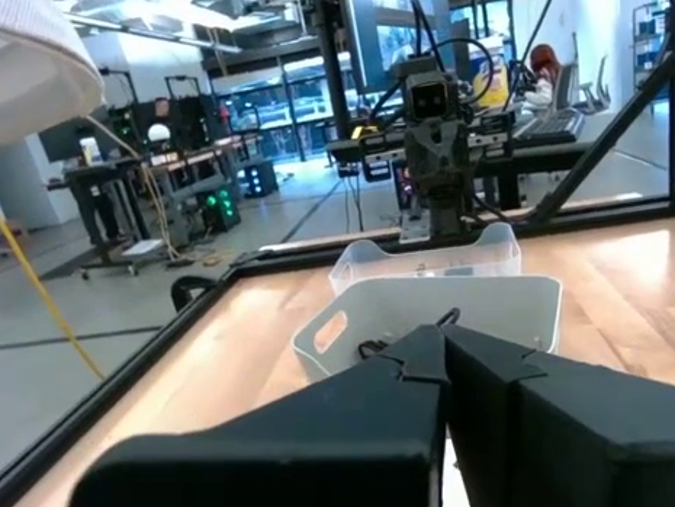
Please give distance of the point at (346, 384) from the point at (398, 41). Report lengths in inches. Round it.
Answer:
59 in
the point at (15, 279) vs the point at (305, 362), which is further away
Answer:
the point at (15, 279)
Find the distance between the point at (398, 41) and the camera. Report lengths in inches. Round it.
Answer:
55 in
Between the point at (346, 384) and the point at (129, 137), which is at greater depth?
Answer:
the point at (129, 137)
depth from camera for the point at (604, 272)
Report lengths in inches. Round it.
Answer:
22 in
